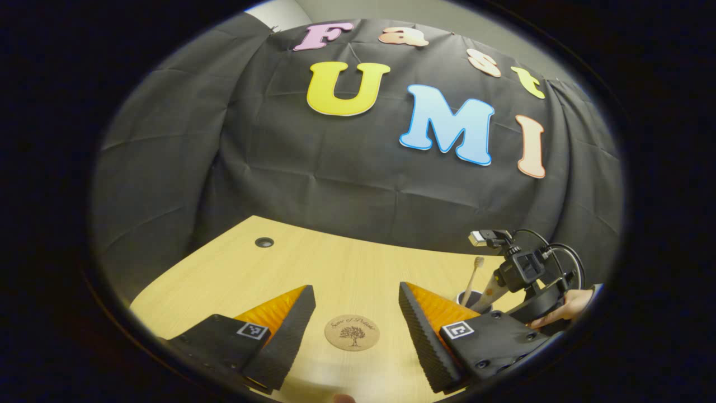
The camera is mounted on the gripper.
Of point <236, 270> and point <325, 166>, which one is farther from the camera?
point <325, 166>
Checking: how far is point <241, 293> from my camera right now?
272 millimetres
Need the farther of point <225, 193> and point <343, 336> from the camera.
point <225, 193>
Calculate the distance from point <225, 193> to point <241, 293>.
728 millimetres
Say whether point <442, 216> is located less than 500 millimetres from the camera that shot this. Answer yes or no.
no
Guess how far point <372, 235> is from the lens.
747 millimetres
